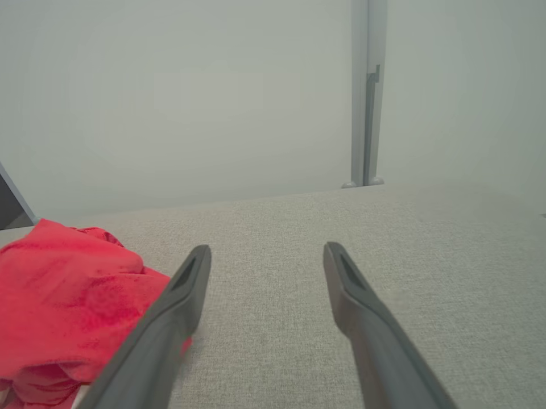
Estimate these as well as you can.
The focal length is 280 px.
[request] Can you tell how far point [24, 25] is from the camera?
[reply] roughly 21.1 inches
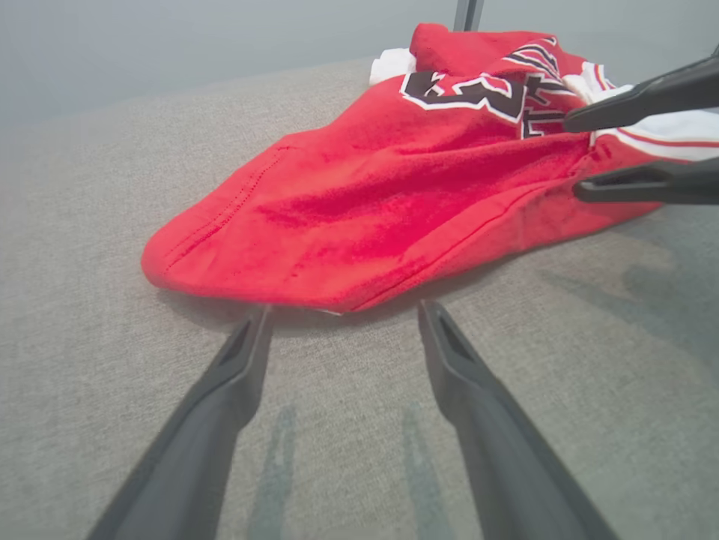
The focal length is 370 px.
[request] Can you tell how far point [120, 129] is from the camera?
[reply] roughly 10.6 inches
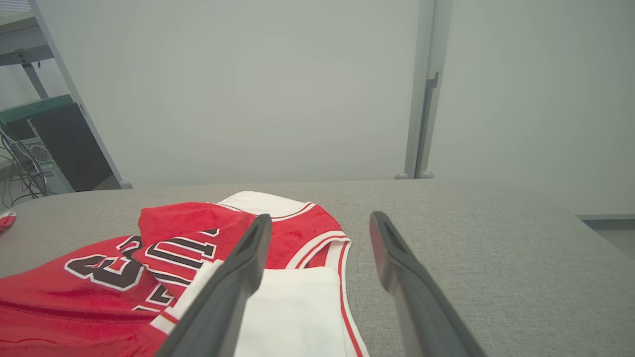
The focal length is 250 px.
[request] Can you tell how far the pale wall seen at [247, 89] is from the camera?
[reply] roughly 24.8 inches
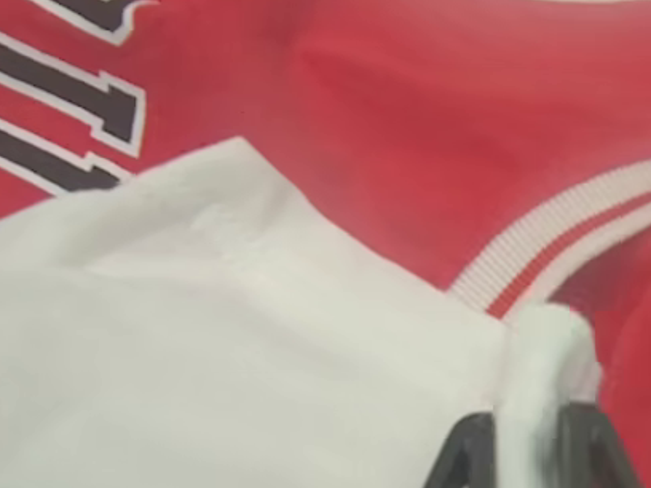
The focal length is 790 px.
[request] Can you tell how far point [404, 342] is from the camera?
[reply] roughly 4.5 inches
